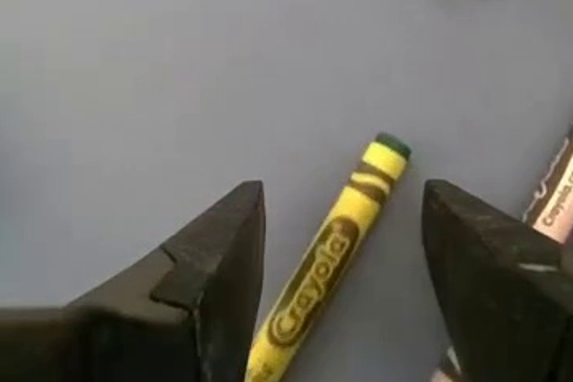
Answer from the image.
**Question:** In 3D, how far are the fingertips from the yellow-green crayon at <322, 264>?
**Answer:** 1.3 cm

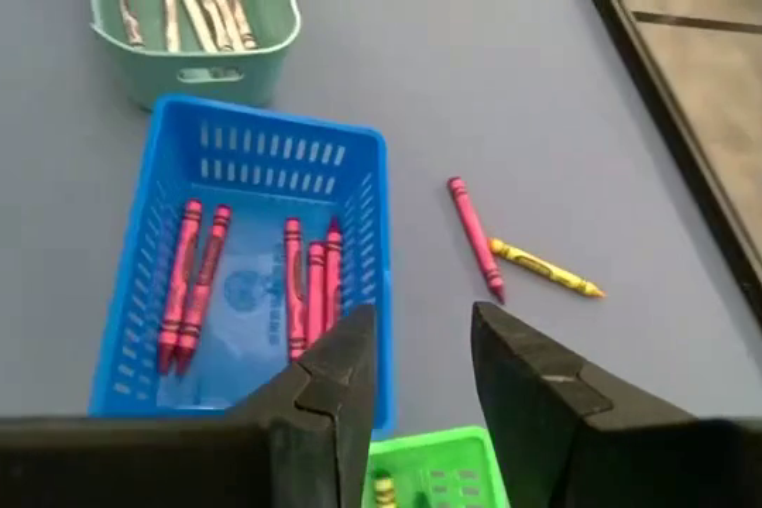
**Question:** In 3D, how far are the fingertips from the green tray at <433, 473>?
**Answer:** 14.2 cm

